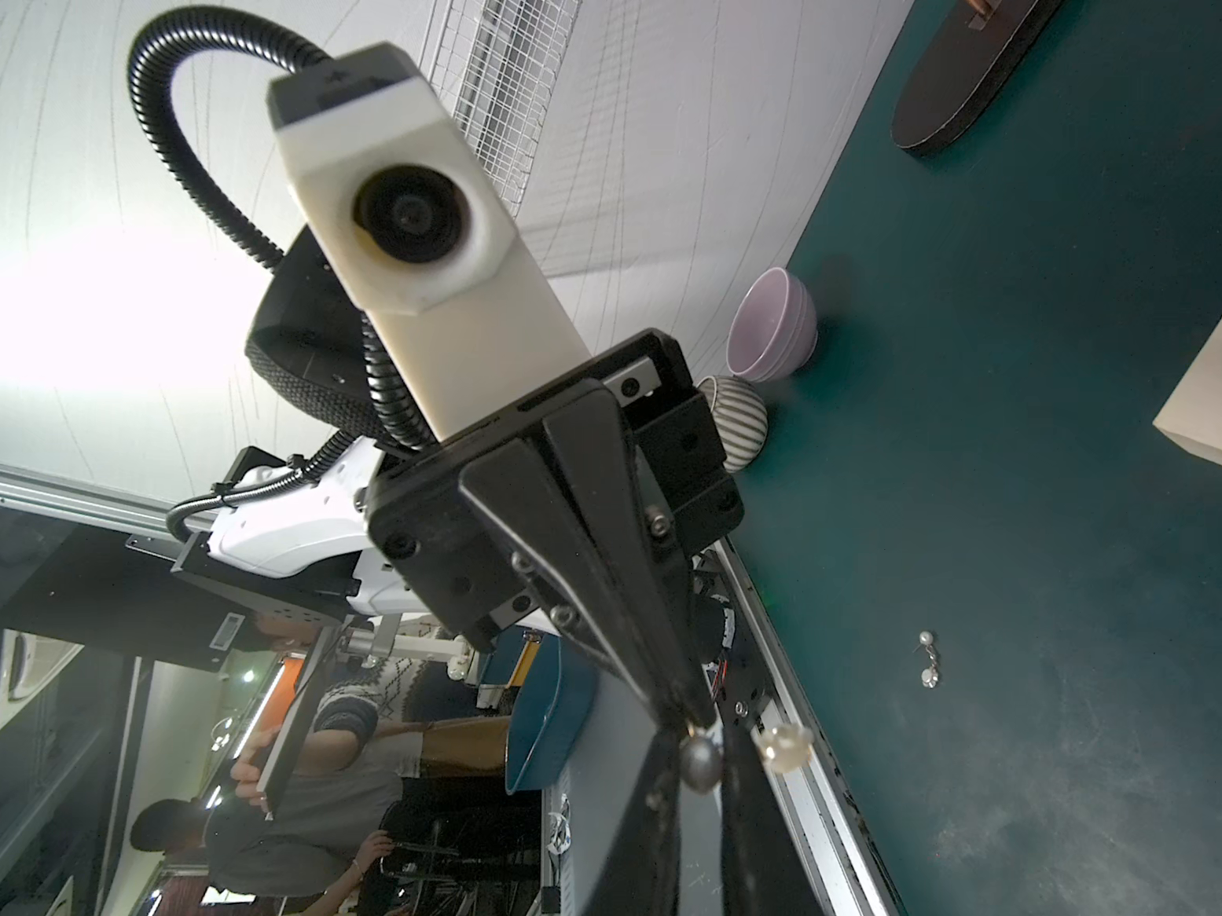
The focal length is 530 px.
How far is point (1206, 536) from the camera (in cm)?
23.5
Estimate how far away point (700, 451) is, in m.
0.163
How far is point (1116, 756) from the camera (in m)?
0.238
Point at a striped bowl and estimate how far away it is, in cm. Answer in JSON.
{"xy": [737, 417], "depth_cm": 53.9}
